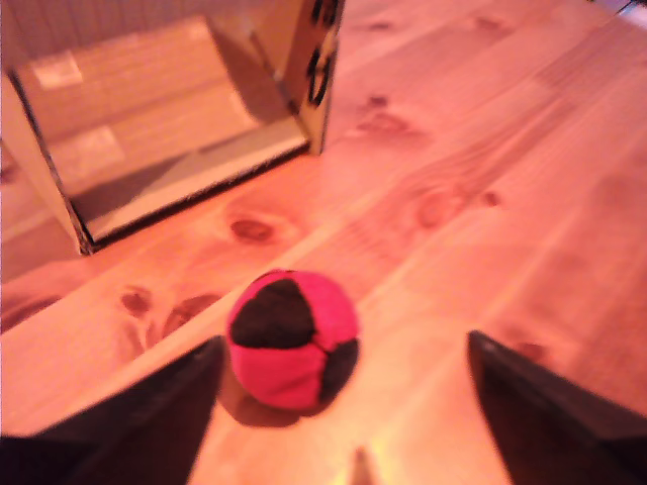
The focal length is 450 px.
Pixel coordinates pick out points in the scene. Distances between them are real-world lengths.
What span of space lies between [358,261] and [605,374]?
0.430 ft

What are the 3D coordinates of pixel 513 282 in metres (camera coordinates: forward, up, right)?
(0.248, -0.020, 0.101)

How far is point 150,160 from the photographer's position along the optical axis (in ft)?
0.777

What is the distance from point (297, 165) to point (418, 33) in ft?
0.672

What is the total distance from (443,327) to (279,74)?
0.578 feet

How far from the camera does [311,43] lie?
0.243 metres

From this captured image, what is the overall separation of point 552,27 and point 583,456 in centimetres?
47.2

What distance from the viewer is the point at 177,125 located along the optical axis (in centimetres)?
24.6

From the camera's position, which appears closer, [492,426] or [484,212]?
[492,426]

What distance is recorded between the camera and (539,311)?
9.40 inches

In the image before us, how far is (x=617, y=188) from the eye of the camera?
30.7 centimetres

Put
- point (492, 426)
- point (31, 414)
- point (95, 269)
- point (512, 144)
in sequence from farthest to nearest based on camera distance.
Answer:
point (512, 144), point (95, 269), point (31, 414), point (492, 426)

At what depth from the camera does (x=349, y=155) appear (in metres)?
0.293

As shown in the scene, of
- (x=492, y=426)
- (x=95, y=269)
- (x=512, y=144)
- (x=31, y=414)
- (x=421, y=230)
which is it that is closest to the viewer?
(x=492, y=426)

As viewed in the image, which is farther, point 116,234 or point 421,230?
point 421,230

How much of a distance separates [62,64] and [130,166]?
58 millimetres

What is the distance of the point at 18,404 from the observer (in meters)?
0.180

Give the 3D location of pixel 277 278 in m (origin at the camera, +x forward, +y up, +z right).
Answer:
(0.189, -0.013, -0.020)

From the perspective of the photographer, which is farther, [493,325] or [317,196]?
[317,196]

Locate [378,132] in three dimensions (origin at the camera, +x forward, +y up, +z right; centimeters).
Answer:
(31.1, 7.7, 3.5)

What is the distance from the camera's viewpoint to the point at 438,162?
300 millimetres

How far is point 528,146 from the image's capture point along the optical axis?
32.3 cm

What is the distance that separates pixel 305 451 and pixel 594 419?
128mm
